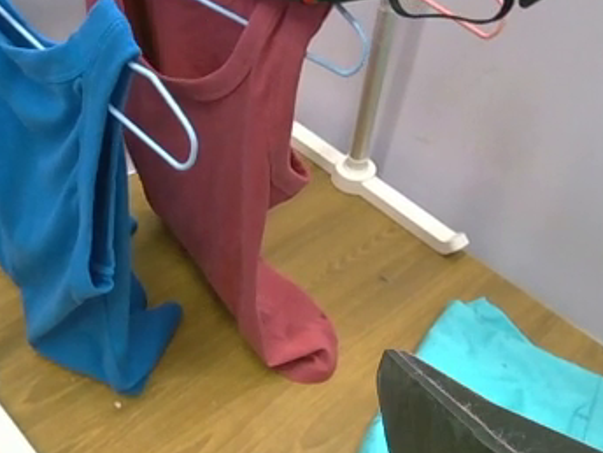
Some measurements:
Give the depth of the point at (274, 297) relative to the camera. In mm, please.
774 mm
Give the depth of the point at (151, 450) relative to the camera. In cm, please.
62.9 cm
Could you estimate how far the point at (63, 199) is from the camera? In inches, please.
20.6 in
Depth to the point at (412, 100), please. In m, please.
0.937 m
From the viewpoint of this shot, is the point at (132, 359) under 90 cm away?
yes
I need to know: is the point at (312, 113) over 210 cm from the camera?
no
